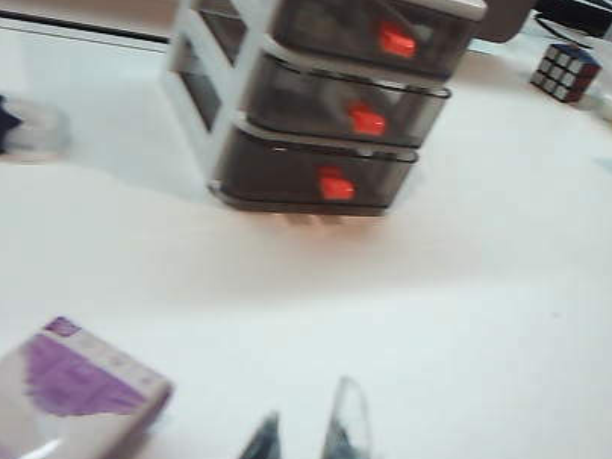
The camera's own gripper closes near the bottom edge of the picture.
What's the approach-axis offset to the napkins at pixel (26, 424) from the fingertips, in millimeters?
88 mm.
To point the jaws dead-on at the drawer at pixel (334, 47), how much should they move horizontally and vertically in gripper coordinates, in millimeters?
16 mm to the left and 51 mm down.
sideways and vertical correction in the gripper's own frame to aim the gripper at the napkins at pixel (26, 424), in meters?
0.102 m to the left and 0.099 m down.
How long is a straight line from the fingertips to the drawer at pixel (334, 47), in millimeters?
317 mm.
